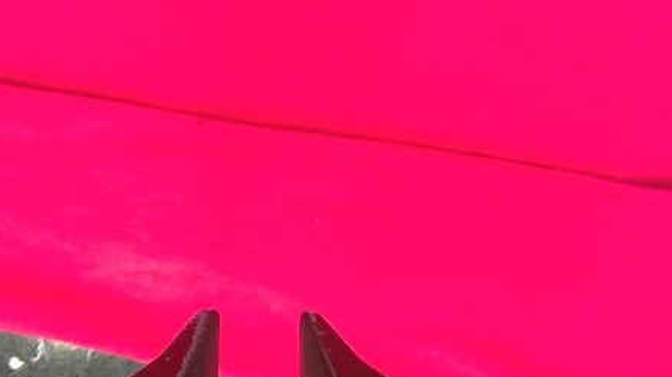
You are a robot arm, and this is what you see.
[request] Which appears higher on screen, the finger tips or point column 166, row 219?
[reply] point column 166, row 219
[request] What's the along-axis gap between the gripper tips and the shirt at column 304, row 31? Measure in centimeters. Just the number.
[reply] 12
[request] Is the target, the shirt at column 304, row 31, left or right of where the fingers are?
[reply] right
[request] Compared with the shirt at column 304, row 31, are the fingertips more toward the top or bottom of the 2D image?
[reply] bottom
